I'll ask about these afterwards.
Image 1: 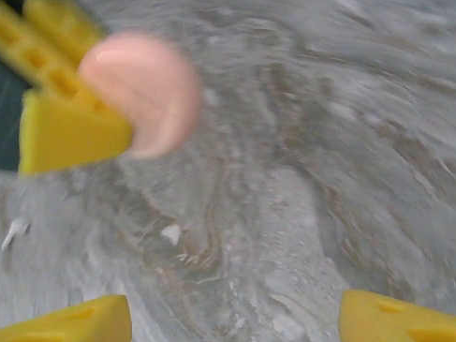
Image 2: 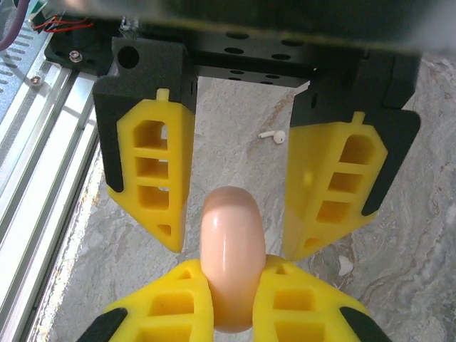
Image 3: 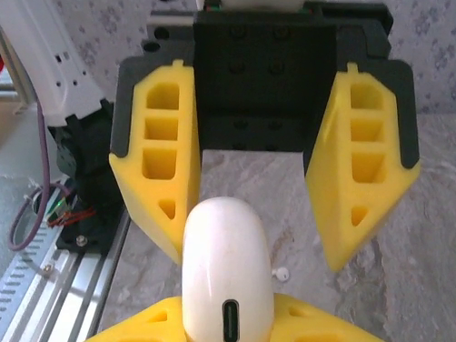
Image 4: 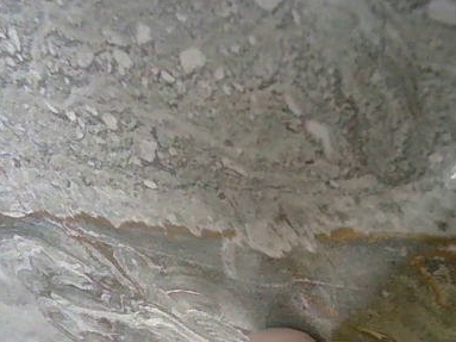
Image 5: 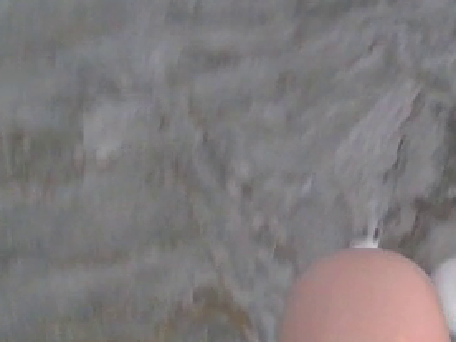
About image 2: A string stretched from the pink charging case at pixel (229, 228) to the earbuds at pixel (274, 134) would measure 27.6 cm.
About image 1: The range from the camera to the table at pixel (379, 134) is 36.7 cm.
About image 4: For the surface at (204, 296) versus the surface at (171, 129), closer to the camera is the surface at (171, 129).
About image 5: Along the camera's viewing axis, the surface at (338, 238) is 36.7 cm out.
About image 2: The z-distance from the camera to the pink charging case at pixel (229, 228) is 8.3 cm.
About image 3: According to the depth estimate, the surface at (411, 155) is 11.0 cm from the camera.
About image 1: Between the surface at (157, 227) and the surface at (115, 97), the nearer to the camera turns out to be the surface at (115, 97).
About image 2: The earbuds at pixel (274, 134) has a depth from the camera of 34.6 cm.
